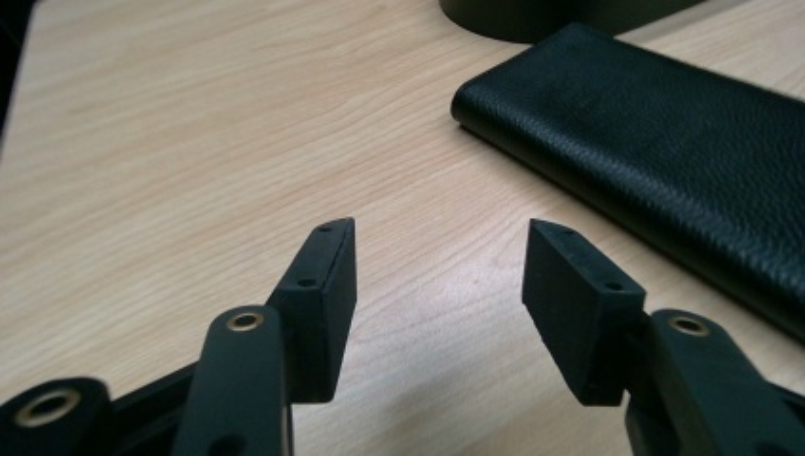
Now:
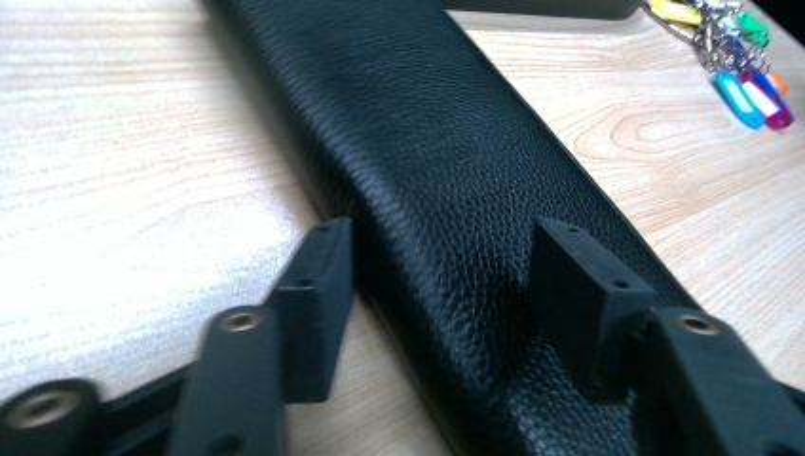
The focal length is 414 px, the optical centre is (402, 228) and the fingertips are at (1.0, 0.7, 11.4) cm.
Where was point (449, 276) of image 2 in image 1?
[757, 227]
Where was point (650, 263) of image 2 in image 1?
out of view
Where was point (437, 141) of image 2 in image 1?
[681, 137]
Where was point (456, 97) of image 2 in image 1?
[674, 100]
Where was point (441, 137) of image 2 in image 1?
[682, 134]
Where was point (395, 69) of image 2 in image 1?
[617, 100]
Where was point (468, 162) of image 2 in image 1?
[715, 142]
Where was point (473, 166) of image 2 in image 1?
[721, 142]
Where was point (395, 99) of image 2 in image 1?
[633, 122]
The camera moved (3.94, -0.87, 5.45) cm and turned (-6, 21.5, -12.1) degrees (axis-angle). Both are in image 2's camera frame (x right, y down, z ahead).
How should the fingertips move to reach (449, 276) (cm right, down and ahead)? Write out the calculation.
Match in image 1: (757, 227)
Lens distortion: small
With the camera's turn undone = (757, 227) rotated by (6, -21.5, 12.1) degrees = (544, 233)
Parallax in x = 544 − 449 = 95 px
Pixels from centre = 544 − 402 = 142 px
Depth = (focal length × move right − pixels from centre × move ahead) / parallax = (414 × 3.94 − 142 × 5.45) / 95 = (1631.16 − 773.9) / 95 = 857.26 / 95 = 9.0 cm
Right of the camera = (x − centre x) × depth / focal length = (449 − 402) × 9.0 / 414 = 1.0 cm
Down from the camera = (y − centre y) × depth / focal length = (276 − 228) × 9.0 / 414 = 1.0 cm
Offset = (right, down, depth) − fingertips = (1.0, 1.0, 9.0) − (1.0, 0.7, 11.4) = (0.0, 0.3, -2.4) cm
Between the fingers? yes
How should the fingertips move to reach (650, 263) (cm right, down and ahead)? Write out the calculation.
Match in image 1: out of view, so can't triangulate
Estimated depth ≈ 11.4 cm
Right of the camera = (x − centre x) × depth / focal length = (650 − 402) × 11.4 / 414 = 6.8 cm
Down from the camera = (y − centre y) × depth / focal length = (263 − 228) × 11.4 / 414 = 1.0 cm
Offset = (right, down, depth) − fingertips = (6.8, 1.0, 11.4) − (1.0, 0.7, 11.4) = (5.8, 0.3, 0.0) cm
Between the fingers? no
